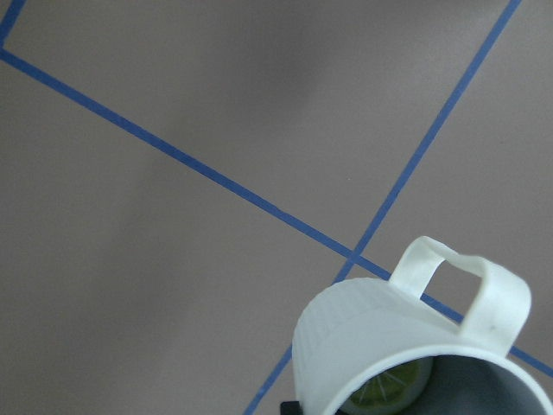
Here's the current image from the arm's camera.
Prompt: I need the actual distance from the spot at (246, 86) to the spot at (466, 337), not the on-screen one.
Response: Around 30.6 cm

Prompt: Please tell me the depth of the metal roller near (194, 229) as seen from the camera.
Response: The camera can't see the metal roller from here.

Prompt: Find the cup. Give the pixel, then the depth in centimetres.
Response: (380, 341), 15.0 cm

